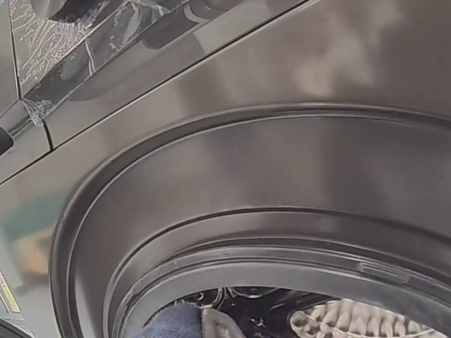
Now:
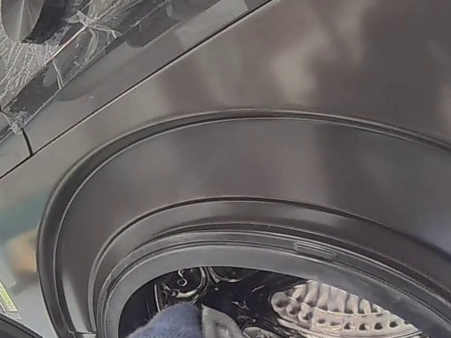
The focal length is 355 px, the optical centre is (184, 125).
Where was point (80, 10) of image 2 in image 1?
out of view
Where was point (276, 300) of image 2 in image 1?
[294, 319]
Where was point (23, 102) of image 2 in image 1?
[47, 89]
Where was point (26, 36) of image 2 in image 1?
[55, 12]
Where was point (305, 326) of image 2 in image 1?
out of view
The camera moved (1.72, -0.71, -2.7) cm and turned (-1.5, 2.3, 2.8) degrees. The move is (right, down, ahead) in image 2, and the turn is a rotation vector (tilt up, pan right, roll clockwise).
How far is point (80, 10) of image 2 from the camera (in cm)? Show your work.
Same point in image 1: out of view, so can't triangulate
Estimated depth: about 18.3 cm
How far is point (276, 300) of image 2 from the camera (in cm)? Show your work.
Same point in image 1: (294, 319)
Lens distortion: too large to triangulate
Estimated depth: about 55.8 cm
